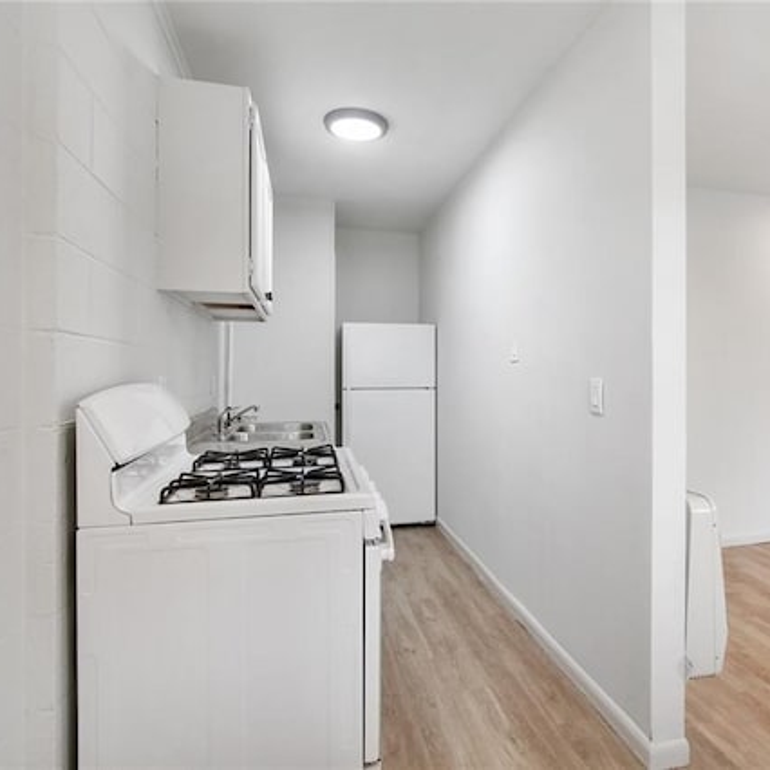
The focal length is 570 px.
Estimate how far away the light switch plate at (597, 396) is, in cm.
202.1
